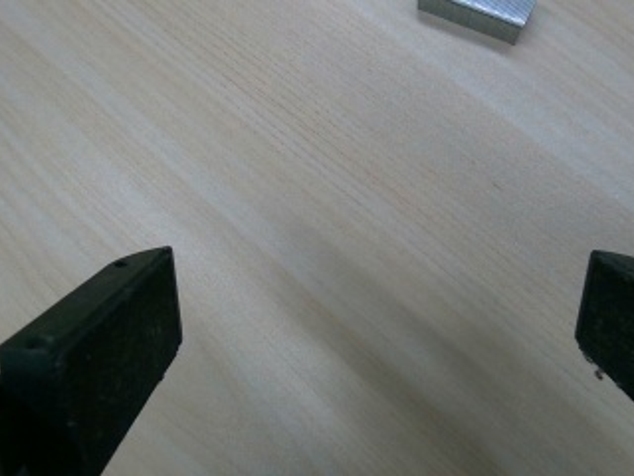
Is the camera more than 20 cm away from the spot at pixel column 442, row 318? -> no
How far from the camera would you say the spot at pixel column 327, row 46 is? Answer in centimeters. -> ~14.4 cm
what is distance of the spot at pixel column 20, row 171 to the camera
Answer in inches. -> ~6.5 in
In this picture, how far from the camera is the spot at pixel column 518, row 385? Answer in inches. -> ~4.8 in
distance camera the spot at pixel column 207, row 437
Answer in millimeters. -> ~142 mm
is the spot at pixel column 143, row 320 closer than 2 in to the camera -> no
